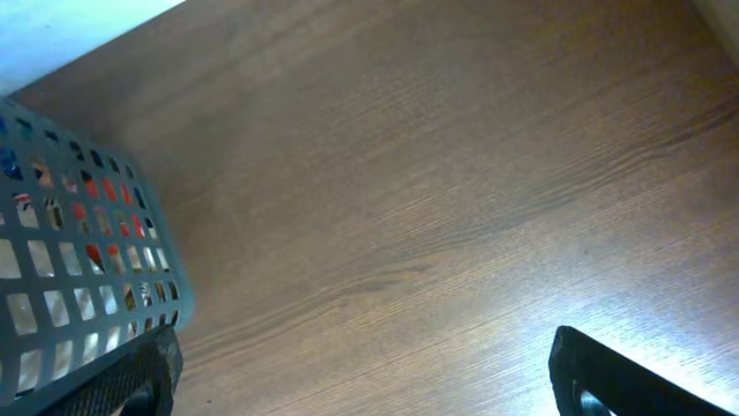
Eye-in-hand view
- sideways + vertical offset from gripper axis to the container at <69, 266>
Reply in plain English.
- To line the gripper up with the container at <69, 266> in its own frame, it should move 0.207 metres left and 0.074 metres down.
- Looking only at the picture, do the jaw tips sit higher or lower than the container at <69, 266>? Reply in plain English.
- In the picture, the jaw tips appear lower than the container at <69, 266>.
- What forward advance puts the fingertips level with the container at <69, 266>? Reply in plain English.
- For the fingertips to be even with the container at <69, 266>, the arm must advance 0.144 metres.
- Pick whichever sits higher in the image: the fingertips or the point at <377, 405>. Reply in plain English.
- The fingertips are higher in the image.
